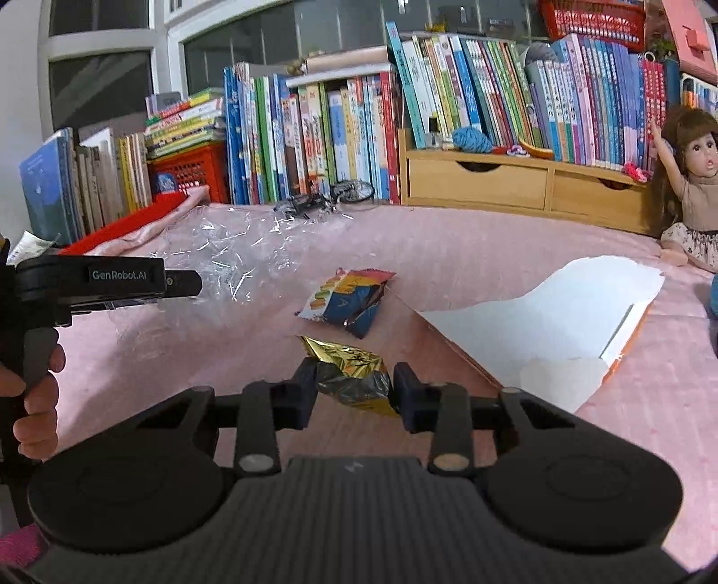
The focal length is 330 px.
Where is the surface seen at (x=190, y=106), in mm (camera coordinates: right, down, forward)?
(-365, -401, 595)

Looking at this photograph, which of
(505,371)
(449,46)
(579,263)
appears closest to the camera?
(505,371)

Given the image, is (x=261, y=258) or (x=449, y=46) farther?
(x=449, y=46)

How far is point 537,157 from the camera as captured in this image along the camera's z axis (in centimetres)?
46.6

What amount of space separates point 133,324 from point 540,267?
426mm

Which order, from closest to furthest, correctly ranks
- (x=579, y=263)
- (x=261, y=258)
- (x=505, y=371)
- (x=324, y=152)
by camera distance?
(x=505, y=371), (x=579, y=263), (x=261, y=258), (x=324, y=152)

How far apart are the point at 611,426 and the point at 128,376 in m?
0.342

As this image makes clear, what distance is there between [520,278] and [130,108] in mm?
1072

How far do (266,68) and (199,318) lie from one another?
0.552m

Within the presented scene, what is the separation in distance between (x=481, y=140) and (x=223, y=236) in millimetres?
441

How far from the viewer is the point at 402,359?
0.722 ft

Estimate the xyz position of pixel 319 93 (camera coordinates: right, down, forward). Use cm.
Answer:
(-6.9, -36.6, 55.2)

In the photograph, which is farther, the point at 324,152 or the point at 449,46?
the point at 324,152

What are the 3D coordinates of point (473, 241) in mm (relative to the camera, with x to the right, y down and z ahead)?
(144, -57, 389)

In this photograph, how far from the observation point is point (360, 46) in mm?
704

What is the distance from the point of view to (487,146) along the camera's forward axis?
19.33 inches

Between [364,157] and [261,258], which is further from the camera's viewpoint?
[364,157]

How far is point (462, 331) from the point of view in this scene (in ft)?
0.786

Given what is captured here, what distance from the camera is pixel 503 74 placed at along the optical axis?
456mm

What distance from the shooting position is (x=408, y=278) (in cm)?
31.9

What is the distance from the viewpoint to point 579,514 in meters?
0.036

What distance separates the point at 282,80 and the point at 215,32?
0.509m

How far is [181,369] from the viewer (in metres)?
0.223
